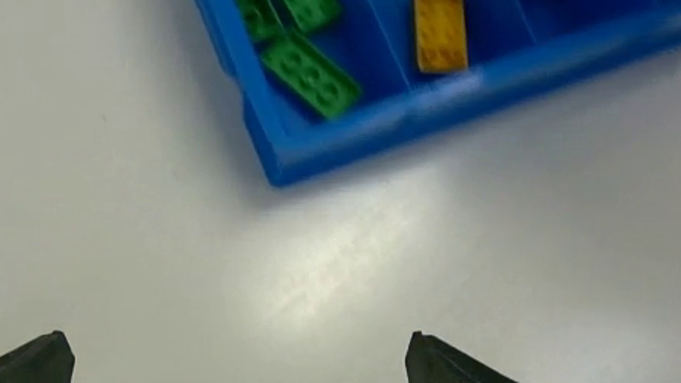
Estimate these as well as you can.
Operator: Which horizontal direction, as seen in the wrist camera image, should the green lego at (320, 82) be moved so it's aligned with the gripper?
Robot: Left
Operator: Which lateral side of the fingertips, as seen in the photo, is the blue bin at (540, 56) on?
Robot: Right
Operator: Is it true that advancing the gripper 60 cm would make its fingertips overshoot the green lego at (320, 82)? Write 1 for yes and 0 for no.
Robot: 1
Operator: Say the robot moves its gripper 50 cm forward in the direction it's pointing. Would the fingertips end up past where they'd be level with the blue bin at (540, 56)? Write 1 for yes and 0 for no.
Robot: 1
